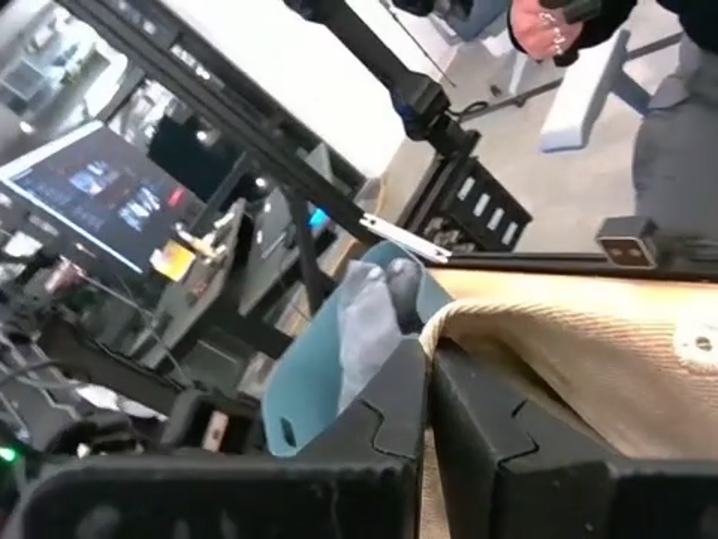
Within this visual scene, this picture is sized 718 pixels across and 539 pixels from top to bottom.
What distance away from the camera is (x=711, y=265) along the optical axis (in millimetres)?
397

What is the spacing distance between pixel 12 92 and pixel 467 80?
114.89 inches

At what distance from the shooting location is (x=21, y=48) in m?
2.98

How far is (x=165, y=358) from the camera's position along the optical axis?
3.833 ft

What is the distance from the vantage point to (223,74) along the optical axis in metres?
3.30

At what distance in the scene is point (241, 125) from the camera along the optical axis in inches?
27.12

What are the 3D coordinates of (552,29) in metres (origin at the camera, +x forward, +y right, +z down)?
(0.506, 0.207, -0.257)

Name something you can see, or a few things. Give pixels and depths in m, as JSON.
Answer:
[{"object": "tan hat", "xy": [462, 333], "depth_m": 0.106}, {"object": "table", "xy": [530, 286], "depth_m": 0.568}]

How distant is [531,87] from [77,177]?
8.038 ft

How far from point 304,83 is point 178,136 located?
937 millimetres

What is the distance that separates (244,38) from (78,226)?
2.52m

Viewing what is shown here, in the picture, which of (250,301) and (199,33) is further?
(199,33)

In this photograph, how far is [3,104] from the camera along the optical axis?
2977 millimetres

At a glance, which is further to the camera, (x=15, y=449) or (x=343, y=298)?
(x=343, y=298)

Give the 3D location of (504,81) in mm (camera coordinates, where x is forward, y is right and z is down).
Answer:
(3015, 923, -1186)

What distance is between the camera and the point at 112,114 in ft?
10.53

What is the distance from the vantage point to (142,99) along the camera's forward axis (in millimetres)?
3265

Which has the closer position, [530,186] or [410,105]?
[410,105]
